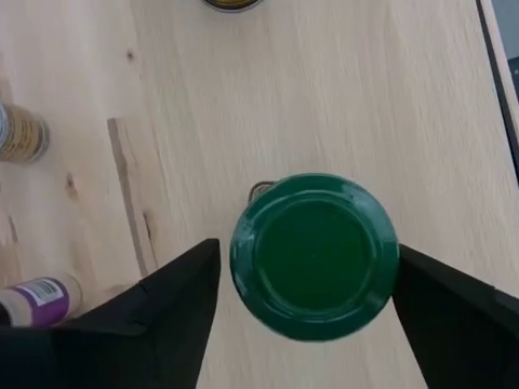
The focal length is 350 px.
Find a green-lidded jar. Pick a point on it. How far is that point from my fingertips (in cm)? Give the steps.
Where the fingertips would meet: pixel (306, 258), depth ≈ 10.9 cm
Green-lidded jar: pixel (316, 246), depth ≈ 9.1 cm
Forward = object depth - fingertip depth = 9.1 - 10.9 = -1.8 cm
Right of the fingertips ≈ 0.1 cm
Down from the fingertips ≈ -0.6 cm
Total distance = sqrt(forward^2 + right^2 + down^2) = sqrt((-1.8)^2 + 0.1^2 + (-0.6)^2) = 1.9 cm
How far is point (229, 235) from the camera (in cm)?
20.0
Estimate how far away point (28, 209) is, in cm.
35.4
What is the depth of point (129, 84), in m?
0.35
